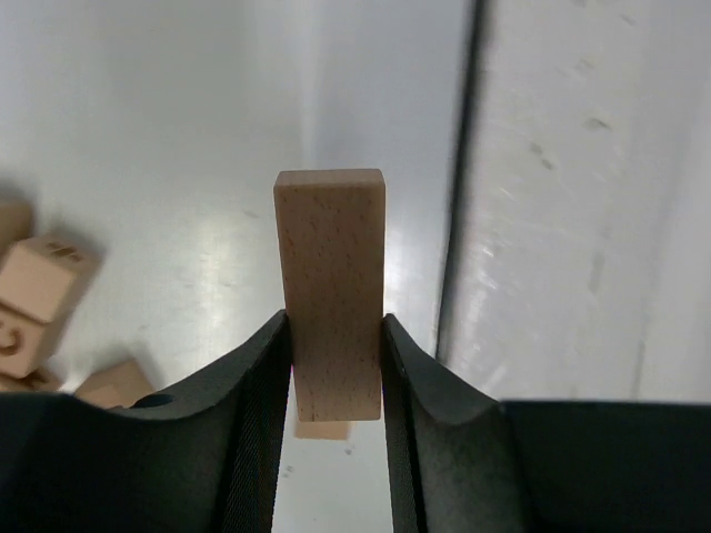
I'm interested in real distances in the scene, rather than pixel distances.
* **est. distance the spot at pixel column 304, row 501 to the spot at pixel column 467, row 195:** 21.8cm
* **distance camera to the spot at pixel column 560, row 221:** 25.3cm
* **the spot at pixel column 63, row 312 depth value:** 21.9cm
